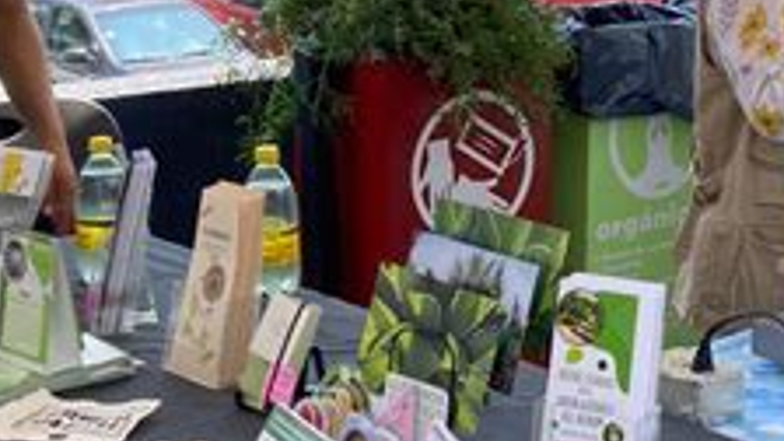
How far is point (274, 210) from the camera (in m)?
2.03
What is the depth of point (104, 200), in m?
2.23
